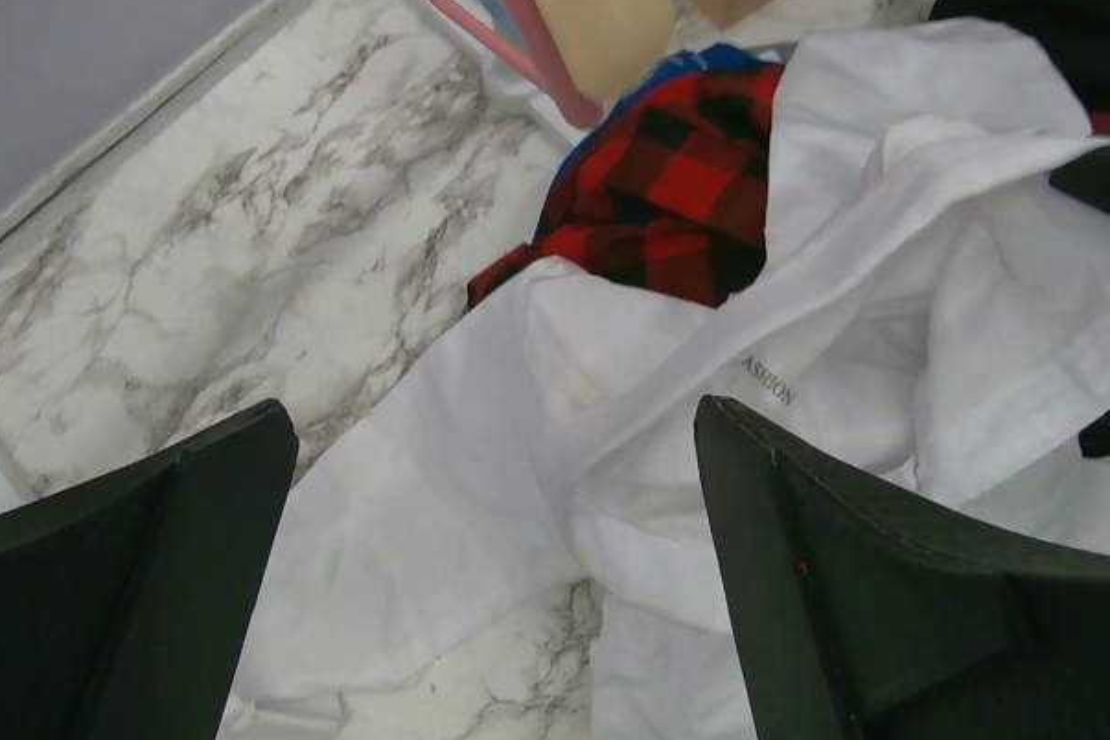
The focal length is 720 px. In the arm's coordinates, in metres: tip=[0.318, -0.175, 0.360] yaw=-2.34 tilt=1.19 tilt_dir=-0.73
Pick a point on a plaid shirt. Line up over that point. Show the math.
Plaid shirt: at (658, 212)
Where the gripper would land: (558, 515)
Offset right in the image ≈ 0.063 m
Offset up in the image ≈ 0.154 m
Image right, in the arm's axes = (cos(yaw), sin(yaw)) = (cos(-2.34), sin(-2.34)) = (-0.696, -0.718)
Image up, in the arm's axes = (-sin(yaw), cos(yaw)) = (0.718, -0.696)
Move = offset right * image right + offset up * image up = 0.063 * (-0.696, -0.718) + 0.154 * (0.718, -0.696) = (0.067, -0.152) m
New position = tip + move = (0.318, -0.175) + (0.067, -0.152) = (0.385, -0.327) m
Distance to move = sqrt(0.067^2 + (-0.152)^2) = 0.166 m
Lined up already (within 0.02 m)? 0.166 >= 0.02, so no
